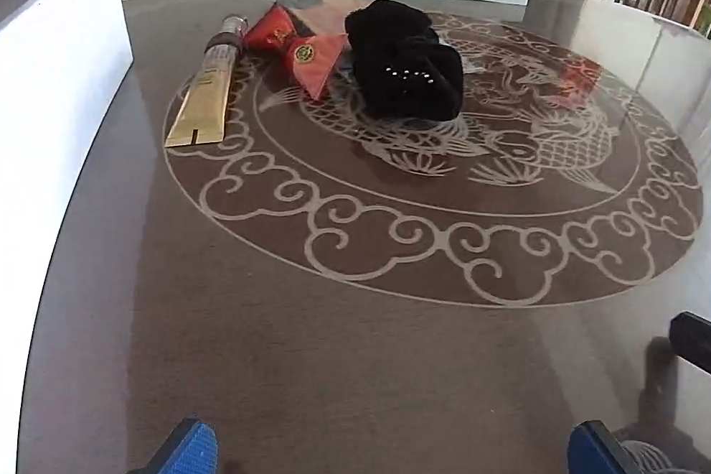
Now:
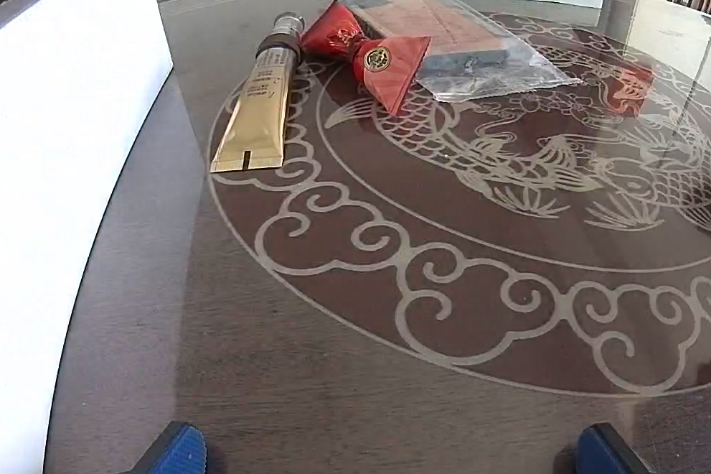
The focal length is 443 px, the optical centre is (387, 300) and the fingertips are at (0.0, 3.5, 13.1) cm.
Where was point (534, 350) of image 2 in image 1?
[413, 270]
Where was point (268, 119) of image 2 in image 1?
[213, 104]
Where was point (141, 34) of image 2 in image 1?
[108, 36]
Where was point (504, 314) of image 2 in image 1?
[390, 244]
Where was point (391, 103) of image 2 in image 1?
[314, 90]
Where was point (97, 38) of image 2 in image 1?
[72, 39]
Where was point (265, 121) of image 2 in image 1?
[211, 105]
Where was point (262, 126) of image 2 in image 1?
[208, 109]
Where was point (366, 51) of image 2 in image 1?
[295, 47]
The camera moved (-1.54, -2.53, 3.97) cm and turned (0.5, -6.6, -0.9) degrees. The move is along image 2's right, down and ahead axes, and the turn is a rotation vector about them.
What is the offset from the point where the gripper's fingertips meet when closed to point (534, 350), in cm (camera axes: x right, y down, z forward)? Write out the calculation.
In image 1: (413, 270)
Lens distortion: small
Without the rotation = (413, 270) rotated by (-0.5, 6.6, 0.9) degrees = (465, 274)
Shift in y = 274 - 350 = -76 px
Pixels from centre = 274 - 300 = -26 px
Depth = (focal length * move down - pixels from centre * move ahead) / shift = (443 * (-2.53) - (-26) * 3.97) / (-76) = (-1120.79 - (-103.22)) / (-76) = -1017.57 / (-76) = 13.4 cm
Right of the camera ~ 4.6 cm
Down from the camera ~ 1.6 cm
Offset = (right, down, depth) - fingertips = (4.6, 1.6, 13.4) - (0.0, 3.5, 13.1) = (4.6, -1.9, 0.3) cm
Between the fingers? no
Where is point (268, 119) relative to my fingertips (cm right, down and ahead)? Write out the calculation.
In image 1: (213, 104)
Lens distortion: too large to triangulate
Depth by eye ~ 19.0 cm
Right of the camera ~ -5.6 cm
Down from the camera ~ -8.5 cm
Offset = (right, down, depth) - fingertips = (-5.6, -8.5, 19.0) - (0.0, 3.5, 13.1) = (-5.6, -12.0, 5.9) cm
Between the fingers? no
